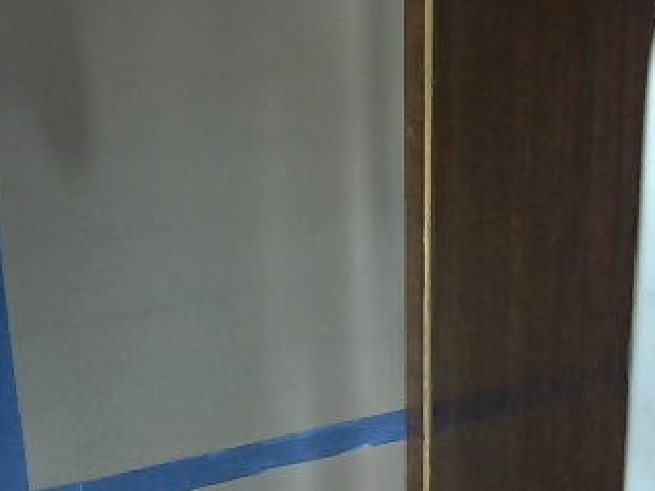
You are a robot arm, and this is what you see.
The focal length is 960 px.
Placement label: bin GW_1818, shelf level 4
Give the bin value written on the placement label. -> The bin on the placement label is GW_1818.
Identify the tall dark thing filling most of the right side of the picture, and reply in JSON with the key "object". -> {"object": "dark brown wood-grained panel"}
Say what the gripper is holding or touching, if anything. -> No gripper is in view, and nothing can be seen being held or touched.
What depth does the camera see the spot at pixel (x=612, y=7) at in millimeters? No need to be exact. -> 167 mm
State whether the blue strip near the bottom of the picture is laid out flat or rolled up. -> Laid out flat
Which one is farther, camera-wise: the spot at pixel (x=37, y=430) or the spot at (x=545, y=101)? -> The spot at pixel (x=37, y=430)
